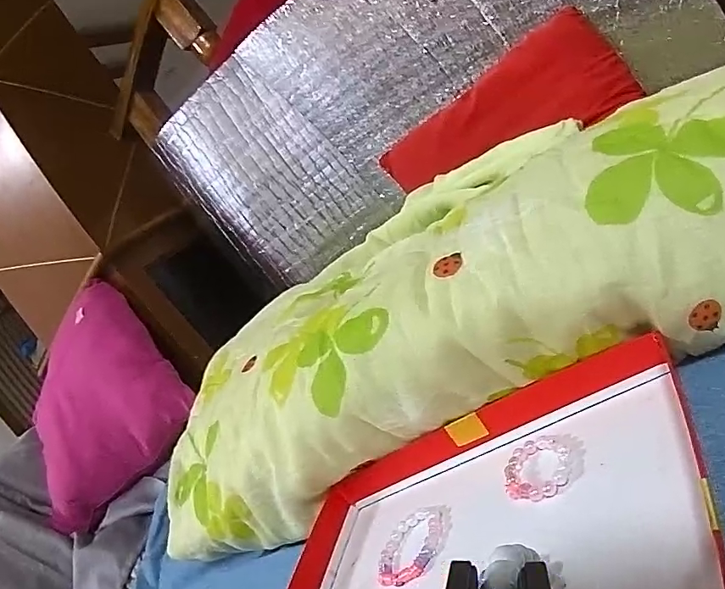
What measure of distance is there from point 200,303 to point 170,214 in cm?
21.4

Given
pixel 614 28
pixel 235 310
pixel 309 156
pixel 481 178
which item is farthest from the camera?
pixel 235 310

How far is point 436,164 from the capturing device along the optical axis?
0.822 meters

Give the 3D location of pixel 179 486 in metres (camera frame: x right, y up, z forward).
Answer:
(-0.196, -0.181, 0.488)

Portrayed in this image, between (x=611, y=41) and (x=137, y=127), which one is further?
(x=137, y=127)

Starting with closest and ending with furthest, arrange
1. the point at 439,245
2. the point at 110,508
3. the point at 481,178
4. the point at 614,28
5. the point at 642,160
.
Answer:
the point at 642,160 → the point at 439,245 → the point at 481,178 → the point at 614,28 → the point at 110,508

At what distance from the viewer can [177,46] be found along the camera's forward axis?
1.047m

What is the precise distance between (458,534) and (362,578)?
7.9cm

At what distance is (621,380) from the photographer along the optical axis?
0.265 m

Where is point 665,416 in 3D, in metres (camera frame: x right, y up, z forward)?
(0.151, -0.056, 0.225)

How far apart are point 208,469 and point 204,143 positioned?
74.4cm

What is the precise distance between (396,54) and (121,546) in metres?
0.880

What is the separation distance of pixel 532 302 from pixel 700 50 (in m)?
0.679

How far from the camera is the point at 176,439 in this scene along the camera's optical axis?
31.55 inches

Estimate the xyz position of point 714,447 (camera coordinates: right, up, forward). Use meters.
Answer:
(0.161, -0.064, 0.192)

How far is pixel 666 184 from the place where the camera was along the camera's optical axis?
229mm

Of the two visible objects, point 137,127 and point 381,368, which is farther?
point 137,127

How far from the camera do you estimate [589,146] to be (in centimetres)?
28.4

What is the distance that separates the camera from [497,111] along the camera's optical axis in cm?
74.5

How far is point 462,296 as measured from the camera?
279mm

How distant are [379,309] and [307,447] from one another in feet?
0.352

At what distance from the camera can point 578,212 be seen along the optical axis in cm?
25.3

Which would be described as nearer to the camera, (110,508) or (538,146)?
(538,146)
